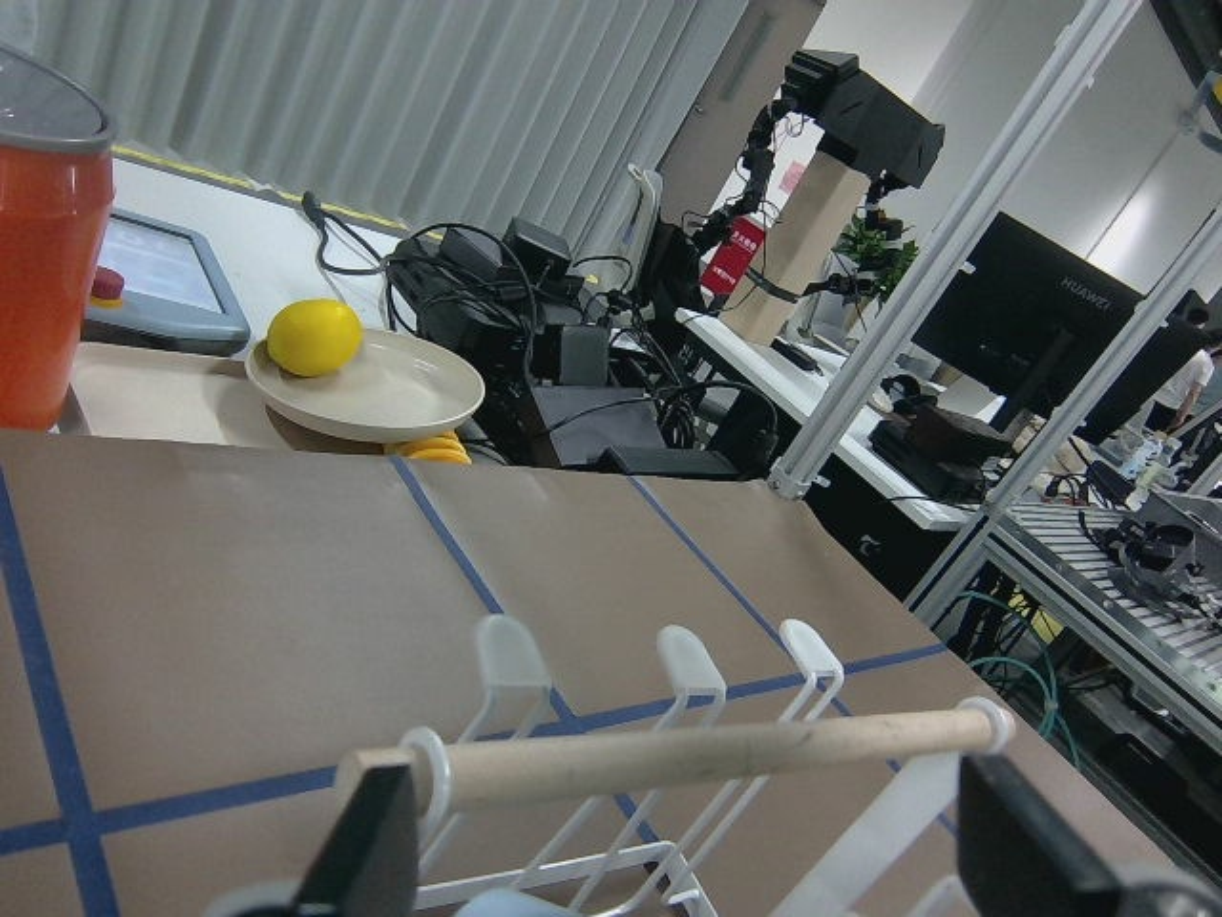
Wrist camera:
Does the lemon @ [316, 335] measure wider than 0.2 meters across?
no

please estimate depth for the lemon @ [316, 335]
750 millimeters

